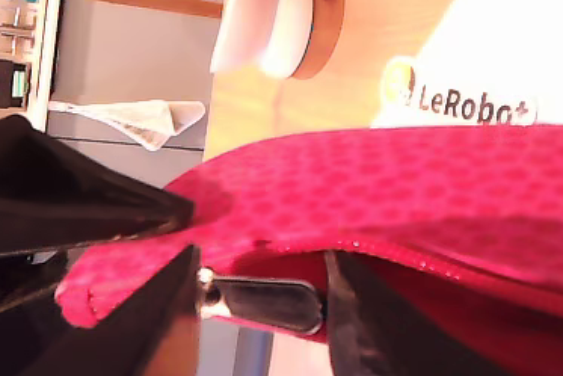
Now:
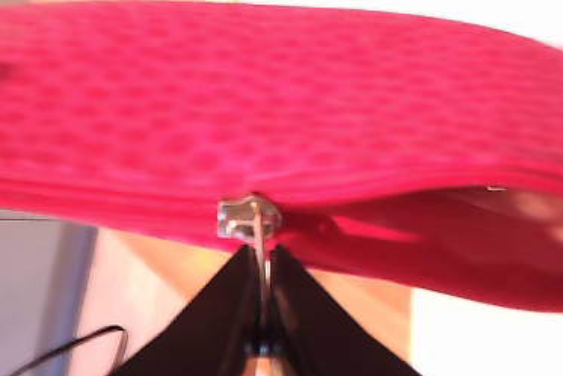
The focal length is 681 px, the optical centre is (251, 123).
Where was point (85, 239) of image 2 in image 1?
hidden
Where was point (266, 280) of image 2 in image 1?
on the gripper
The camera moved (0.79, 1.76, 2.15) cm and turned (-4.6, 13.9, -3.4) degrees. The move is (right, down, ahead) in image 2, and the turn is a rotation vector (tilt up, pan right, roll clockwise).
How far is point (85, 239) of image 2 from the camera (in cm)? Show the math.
Same point in image 1: hidden, so can't triangulate
Depth ≈ 225.5 cm
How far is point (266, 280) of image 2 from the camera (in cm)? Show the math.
Same point in image 1: it moves with the camera, so can't triangulate
Depth ≈ 11.6 cm
